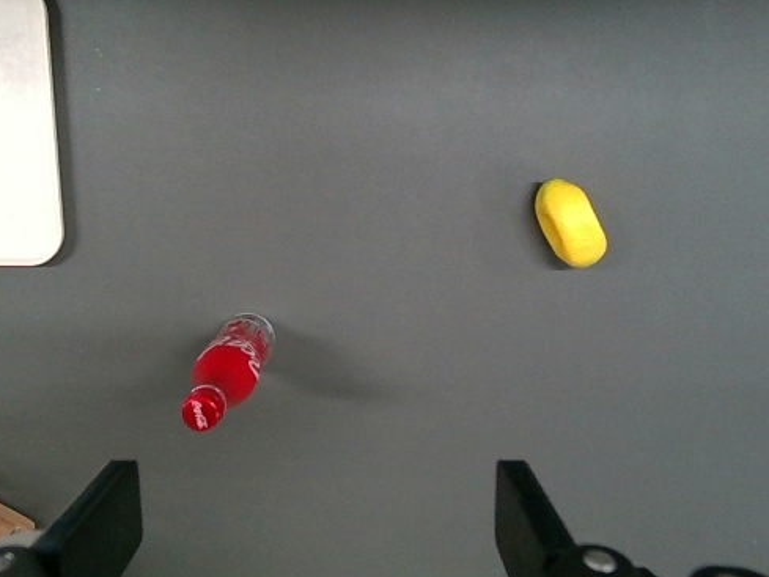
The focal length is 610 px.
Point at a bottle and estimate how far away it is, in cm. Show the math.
Location: (227, 367)
Opposite edges: (202, 352), (251, 392)
Apparent size = √((251 − 202)² + (392 − 352)²) = 63 px
Physical size ≈ 5.1 cm
Distance from the camera = focal length × physical size / apparent size = 610 × 5.1 / 63 = 49.4 cm
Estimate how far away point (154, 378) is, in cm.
61.6
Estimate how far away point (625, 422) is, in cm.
61.8
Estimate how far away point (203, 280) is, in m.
0.60
